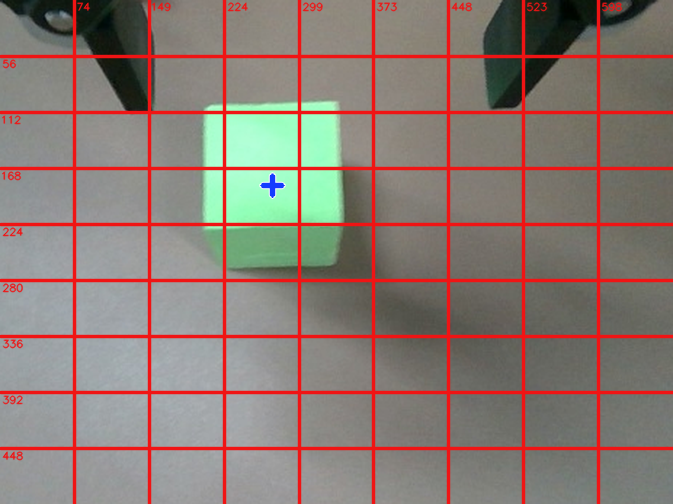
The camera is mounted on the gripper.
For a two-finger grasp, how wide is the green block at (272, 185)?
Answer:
6.2 centimeters
